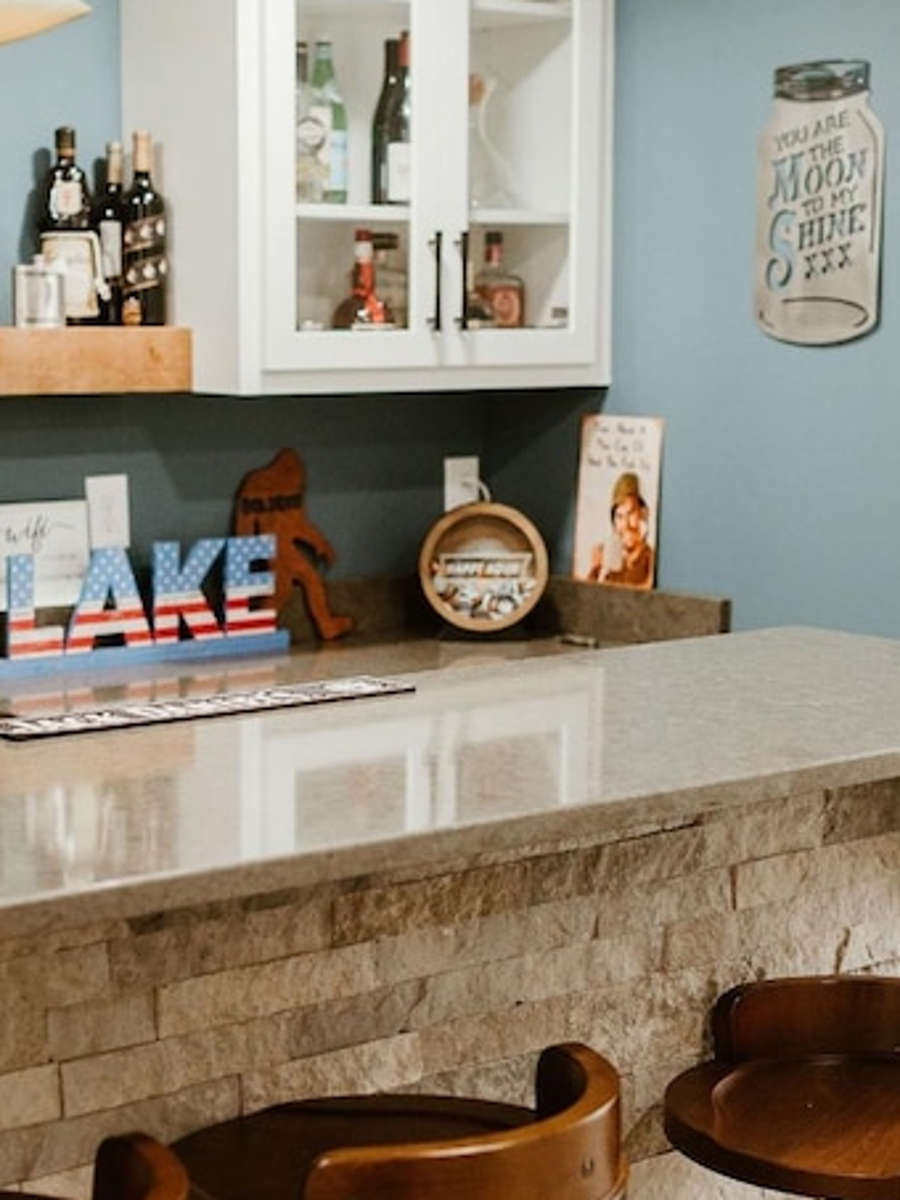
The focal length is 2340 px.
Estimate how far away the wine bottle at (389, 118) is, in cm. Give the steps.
Opposite edges: (391, 38), (391, 205)
Real size ≈ 29.9 cm
Size in pixels = 205 − 38 = 167 px
Distance from the camera = focal length × real size / size in pixels = 2340 × 29.9 / 167 = 419.0 cm
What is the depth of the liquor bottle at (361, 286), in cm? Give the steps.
Opposite edges: (371, 233), (347, 330)
Real size ≈ 17.8 cm
Size in pixels = √((371 − 347)² + (330 − 233)²) = 100 px
Distance from the camera = focal length × real size / size in pixels = 2340 × 17.8 / 100 = 416.5 cm
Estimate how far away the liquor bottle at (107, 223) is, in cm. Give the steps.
Opposite edges: (109, 143), (108, 324)
Real size ≈ 32.1 cm
Size in pixels = √((109 − 108)² + (324 − 143)²) = 181 px
Distance from the camera = focal length × real size / size in pixels = 2340 × 32.1 / 181 = 415.0 cm
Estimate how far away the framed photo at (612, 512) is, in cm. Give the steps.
Opposite edges: (623, 415), (613, 586)
Real size ≈ 33.7 cm
Size in pixels = √((623 − 613)² + (586 − 415)²) = 171 px
Distance from the camera = focal length × real size / size in pixels = 2340 × 33.7 / 171 = 461.2 cm
